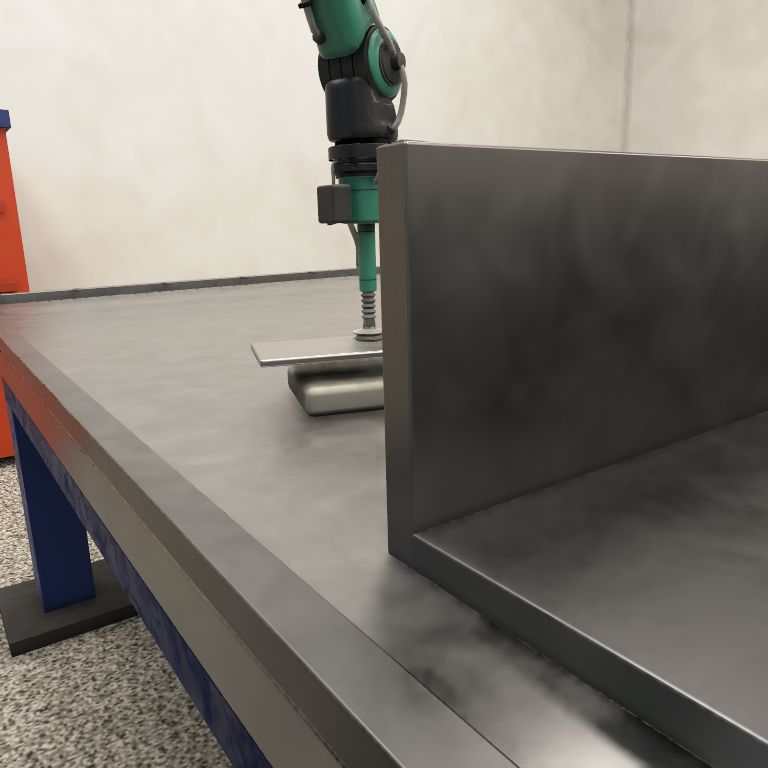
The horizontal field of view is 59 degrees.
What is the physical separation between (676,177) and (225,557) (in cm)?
35.8

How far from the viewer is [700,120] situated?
553.1cm

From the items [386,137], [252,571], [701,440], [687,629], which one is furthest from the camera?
[386,137]

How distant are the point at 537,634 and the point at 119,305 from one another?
1.567m

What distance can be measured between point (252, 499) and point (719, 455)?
32.1cm

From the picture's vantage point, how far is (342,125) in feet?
2.072

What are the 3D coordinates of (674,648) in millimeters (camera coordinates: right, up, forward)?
(111, -101, 259)

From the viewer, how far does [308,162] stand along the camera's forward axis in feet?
14.452

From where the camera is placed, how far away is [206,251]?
13.535ft

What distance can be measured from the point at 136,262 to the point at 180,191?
494 millimetres

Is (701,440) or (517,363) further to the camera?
(701,440)

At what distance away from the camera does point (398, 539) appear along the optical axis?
0.371 m

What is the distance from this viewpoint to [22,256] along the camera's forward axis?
292.9cm

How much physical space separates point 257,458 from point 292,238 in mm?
4049

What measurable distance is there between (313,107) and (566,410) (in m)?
4.370

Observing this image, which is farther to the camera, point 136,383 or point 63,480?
point 63,480

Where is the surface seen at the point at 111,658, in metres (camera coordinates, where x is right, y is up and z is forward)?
(-0.674, -0.679, 1.674)

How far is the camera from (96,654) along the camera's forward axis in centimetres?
169.1

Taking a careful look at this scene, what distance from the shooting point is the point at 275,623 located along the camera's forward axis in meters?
0.277

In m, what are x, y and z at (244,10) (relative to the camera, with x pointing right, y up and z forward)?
(-0.824, 2.207, 3.999)

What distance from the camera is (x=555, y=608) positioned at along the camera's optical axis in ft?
0.944

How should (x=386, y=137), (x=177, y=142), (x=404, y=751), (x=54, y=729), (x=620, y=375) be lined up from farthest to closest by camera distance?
(x=177, y=142) > (x=54, y=729) > (x=386, y=137) > (x=620, y=375) > (x=404, y=751)

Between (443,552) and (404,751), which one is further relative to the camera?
(443,552)
